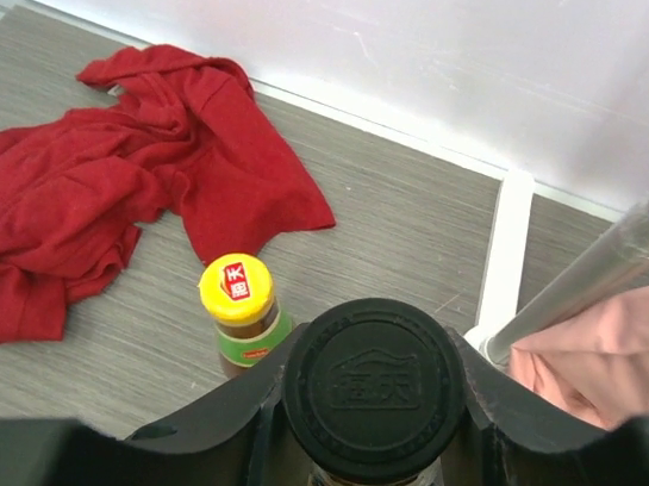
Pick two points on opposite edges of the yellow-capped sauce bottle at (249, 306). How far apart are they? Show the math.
Physical span ≈ 2.9 cm
Edge pixels: (215, 323), (274, 295)
Span in the image = sqrt((274 - 215)^2 + (323 - 295)^2) = 65 px
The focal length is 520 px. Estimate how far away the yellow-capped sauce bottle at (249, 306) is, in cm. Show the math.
Distance from the camera = focal length * physical span / span in the image = 520 * 2.9 / 65 = 23.2 cm
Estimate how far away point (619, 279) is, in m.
0.235
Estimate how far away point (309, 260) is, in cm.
45.2
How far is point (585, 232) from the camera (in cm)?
49.0
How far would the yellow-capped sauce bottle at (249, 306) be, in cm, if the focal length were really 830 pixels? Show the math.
Distance from the camera = focal length * physical span / span in the image = 830 * 2.9 / 65 = 37.0 cm
